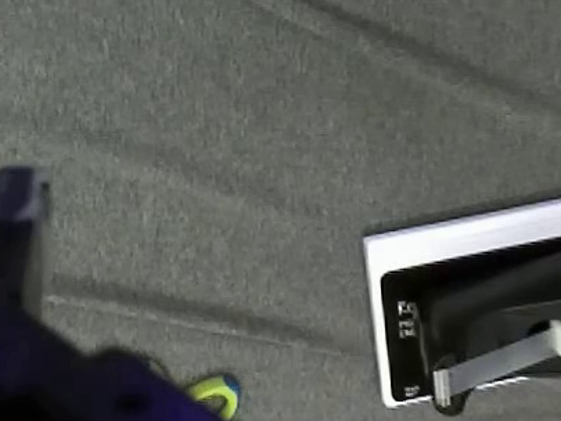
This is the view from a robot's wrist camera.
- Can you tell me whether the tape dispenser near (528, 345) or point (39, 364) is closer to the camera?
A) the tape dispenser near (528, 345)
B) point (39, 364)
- B
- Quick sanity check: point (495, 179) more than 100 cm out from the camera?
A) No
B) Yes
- A
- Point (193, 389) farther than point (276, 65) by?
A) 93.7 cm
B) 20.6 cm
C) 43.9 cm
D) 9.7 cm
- D
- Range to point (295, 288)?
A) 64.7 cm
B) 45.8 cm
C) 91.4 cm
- A
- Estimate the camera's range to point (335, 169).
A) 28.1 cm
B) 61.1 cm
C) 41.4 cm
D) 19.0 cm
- B
